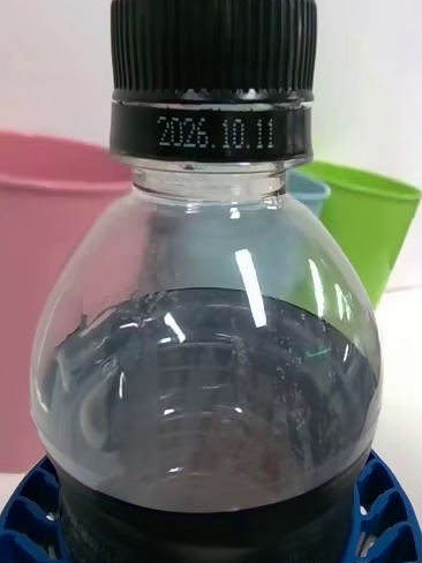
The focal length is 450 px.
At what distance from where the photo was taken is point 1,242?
258 millimetres

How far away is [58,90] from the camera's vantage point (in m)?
0.39

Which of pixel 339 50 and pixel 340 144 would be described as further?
pixel 340 144

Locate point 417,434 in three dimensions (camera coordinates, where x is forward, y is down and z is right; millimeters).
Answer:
(465, 159, 215)

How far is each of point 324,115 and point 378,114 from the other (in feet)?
0.32

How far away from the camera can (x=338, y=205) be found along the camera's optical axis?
45.7 cm

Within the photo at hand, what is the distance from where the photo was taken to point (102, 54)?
0.39 m

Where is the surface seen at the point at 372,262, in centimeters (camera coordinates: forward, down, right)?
(48.9, -2.0, 17.5)

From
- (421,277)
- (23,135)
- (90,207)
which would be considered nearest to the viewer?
(90,207)

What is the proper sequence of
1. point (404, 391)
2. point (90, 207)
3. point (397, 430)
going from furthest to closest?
point (404, 391) > point (397, 430) > point (90, 207)

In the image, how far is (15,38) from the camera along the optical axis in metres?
0.35

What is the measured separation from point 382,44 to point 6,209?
19.50 inches

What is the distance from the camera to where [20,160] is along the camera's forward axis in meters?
0.37

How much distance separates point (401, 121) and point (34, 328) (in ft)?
1.85

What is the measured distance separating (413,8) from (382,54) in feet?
0.20

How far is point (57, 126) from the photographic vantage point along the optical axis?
397 millimetres

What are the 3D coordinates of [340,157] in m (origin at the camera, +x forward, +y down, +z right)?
(0.599, -0.163, 0.171)

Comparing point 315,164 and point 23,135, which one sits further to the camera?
point 315,164

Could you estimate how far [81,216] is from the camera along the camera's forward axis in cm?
26.6

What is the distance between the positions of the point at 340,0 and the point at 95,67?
0.918 ft

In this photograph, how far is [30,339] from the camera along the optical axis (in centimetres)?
29.1

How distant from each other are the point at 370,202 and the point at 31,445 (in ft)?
1.23

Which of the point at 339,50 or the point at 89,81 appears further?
the point at 339,50
